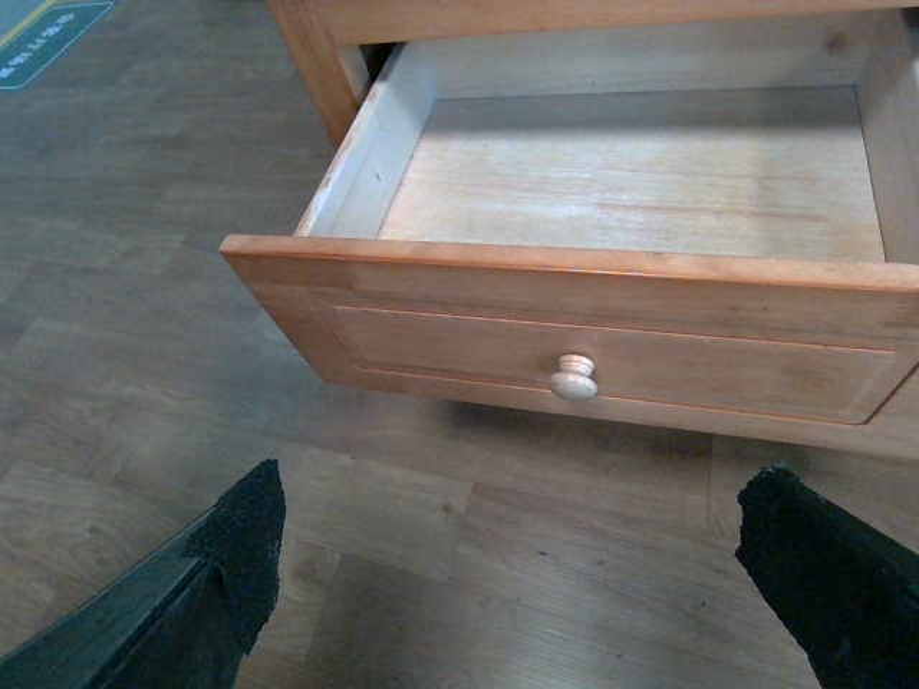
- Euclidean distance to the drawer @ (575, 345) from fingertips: 19 centimetres
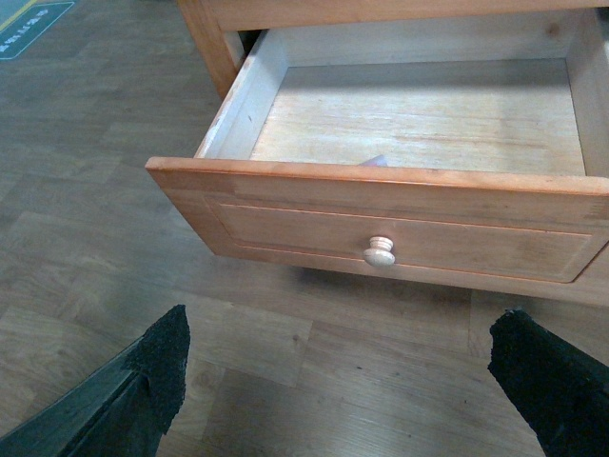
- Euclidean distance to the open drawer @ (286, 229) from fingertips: 22 centimetres
